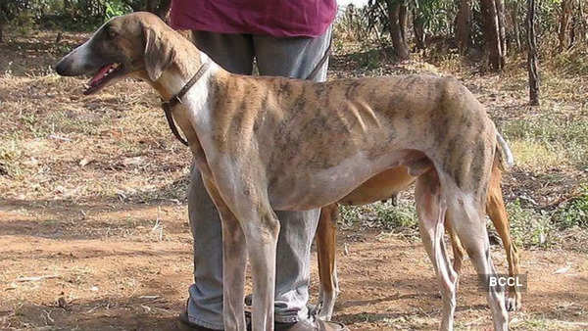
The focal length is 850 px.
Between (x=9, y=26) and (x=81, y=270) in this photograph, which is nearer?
(x=81, y=270)

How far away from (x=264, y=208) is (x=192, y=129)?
0.40m

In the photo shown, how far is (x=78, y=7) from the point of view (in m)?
15.4

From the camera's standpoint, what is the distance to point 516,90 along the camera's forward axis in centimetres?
1117

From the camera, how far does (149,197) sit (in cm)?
678

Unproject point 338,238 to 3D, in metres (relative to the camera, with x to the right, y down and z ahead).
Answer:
(0.30, 0.49, 5.77)

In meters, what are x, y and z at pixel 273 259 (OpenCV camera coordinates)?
(-0.08, 0.36, 3.25)

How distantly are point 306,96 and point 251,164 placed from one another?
0.37 metres

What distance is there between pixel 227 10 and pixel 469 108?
3.57ft

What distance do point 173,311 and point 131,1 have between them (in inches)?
366

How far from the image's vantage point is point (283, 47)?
366 centimetres

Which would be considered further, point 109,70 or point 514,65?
point 514,65

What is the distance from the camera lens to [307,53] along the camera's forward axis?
12.3 ft

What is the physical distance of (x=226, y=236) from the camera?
11.4ft

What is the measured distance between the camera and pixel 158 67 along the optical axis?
9.96 feet

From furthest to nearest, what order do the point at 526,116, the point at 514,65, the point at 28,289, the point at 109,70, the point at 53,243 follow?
the point at 514,65, the point at 526,116, the point at 53,243, the point at 28,289, the point at 109,70

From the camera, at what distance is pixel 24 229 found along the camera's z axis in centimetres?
587

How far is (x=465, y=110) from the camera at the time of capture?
3.32m

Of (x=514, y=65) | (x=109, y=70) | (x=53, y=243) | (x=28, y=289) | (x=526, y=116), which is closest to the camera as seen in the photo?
(x=109, y=70)

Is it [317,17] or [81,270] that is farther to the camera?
[81,270]

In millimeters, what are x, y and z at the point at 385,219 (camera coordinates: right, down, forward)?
(647, 384, 6012)

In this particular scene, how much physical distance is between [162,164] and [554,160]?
3489 mm

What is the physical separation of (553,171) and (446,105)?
13.8 feet
